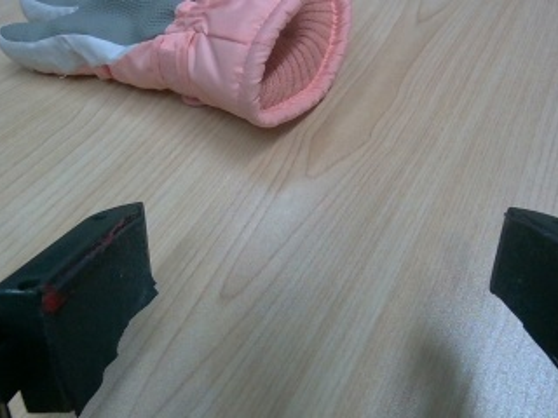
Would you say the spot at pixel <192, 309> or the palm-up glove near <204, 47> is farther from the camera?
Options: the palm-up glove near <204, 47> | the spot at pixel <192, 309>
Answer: the palm-up glove near <204, 47>
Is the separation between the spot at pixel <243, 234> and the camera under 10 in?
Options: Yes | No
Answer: Yes
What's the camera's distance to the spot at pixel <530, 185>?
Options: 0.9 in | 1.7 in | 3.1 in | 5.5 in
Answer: 5.5 in
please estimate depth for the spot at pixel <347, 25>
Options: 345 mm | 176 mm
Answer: 176 mm
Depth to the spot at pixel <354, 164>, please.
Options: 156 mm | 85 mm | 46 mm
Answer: 156 mm
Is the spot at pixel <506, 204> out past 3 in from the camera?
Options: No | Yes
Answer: Yes
